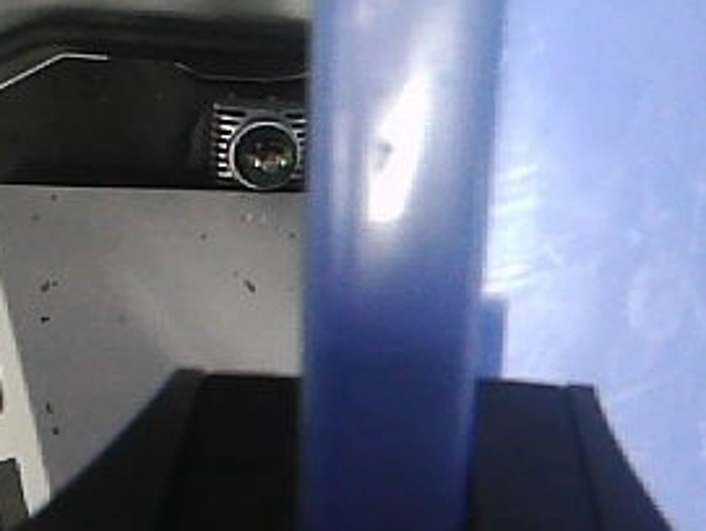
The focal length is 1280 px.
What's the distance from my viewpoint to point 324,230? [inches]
The z-distance from the camera to point 324,230 is 3.5in.
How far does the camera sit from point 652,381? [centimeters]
Point 652,381 lies at roughly 14.4cm from the camera.
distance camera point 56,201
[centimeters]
The range from the camera to point 56,201 is 81.7cm.
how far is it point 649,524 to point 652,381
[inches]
Point 652,381 lies at a distance from point 649,524 of about 2.0in.
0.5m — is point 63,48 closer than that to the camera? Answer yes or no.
no
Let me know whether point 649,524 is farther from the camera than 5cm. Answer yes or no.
yes
